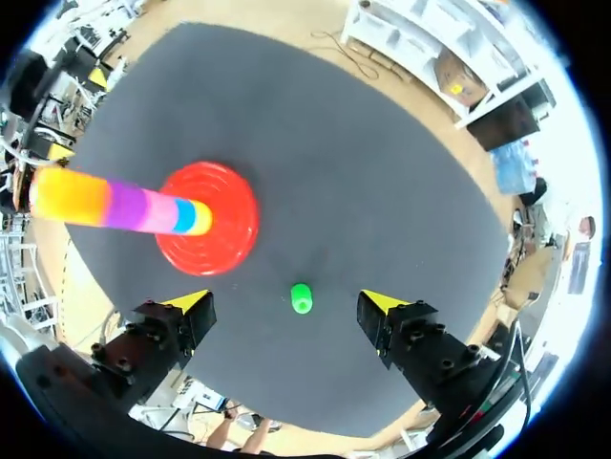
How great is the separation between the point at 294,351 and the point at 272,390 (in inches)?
4.49

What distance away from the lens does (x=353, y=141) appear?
0.975 ft

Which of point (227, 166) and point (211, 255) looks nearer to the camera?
point (211, 255)

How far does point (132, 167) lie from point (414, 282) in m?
0.562

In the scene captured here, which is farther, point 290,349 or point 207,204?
point 290,349

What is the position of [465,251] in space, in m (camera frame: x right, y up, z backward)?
(0.350, -0.059, -0.297)

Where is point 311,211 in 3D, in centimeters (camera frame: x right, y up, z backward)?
(2.7, 1.6, -29.4)

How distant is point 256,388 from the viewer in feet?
0.935

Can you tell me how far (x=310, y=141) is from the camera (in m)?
0.296

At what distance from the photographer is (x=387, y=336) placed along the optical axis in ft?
0.239

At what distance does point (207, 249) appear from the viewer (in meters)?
0.264

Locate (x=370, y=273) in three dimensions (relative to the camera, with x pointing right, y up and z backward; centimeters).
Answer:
(12.1, -7.8, -29.3)

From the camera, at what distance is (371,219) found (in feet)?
0.968

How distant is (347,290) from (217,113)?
363 mm

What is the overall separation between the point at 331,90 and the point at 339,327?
1.327 feet

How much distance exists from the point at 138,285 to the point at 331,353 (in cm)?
37.0

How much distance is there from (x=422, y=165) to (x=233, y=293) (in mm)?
385

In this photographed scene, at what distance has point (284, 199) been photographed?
0.962ft

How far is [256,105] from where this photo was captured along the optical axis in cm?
29.5

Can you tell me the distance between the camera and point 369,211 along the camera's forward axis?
295 millimetres

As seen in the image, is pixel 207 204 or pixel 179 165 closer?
pixel 207 204
